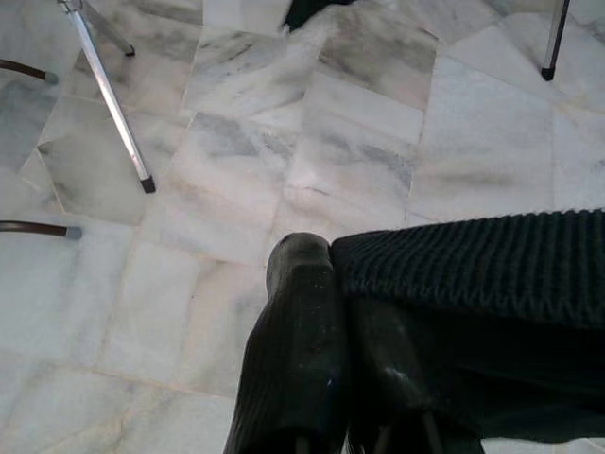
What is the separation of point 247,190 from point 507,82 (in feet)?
2.371

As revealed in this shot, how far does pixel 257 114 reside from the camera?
0.907 m

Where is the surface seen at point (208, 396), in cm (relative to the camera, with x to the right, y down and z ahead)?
(-16.5, 29.4, 65.2)

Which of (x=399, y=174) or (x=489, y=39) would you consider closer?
(x=399, y=174)

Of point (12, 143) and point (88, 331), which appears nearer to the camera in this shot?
point (88, 331)

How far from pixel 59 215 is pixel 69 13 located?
0.377 m

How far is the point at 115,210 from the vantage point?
30.95 inches

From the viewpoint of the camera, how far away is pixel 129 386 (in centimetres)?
65.1

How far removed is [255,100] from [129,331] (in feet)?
1.909

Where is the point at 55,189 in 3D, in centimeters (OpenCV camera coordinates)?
(-52.5, -7.5, 80.1)

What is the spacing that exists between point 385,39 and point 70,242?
913 millimetres

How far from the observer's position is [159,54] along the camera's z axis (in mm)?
979

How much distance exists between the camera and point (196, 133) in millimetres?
879

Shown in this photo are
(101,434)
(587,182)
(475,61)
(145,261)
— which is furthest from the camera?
(475,61)

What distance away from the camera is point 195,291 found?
723 millimetres

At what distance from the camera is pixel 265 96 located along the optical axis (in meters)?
0.932

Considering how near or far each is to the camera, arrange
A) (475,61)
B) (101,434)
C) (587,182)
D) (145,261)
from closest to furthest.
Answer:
1. (101,434)
2. (145,261)
3. (587,182)
4. (475,61)

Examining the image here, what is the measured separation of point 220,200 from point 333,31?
23.05 inches

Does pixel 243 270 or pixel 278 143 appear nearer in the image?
pixel 243 270

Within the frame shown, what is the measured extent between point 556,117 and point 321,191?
618 mm

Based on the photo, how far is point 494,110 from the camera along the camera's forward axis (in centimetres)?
93.5

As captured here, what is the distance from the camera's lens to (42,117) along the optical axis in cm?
88.2

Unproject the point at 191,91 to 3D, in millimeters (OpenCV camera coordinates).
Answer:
(-276, -327, 931)
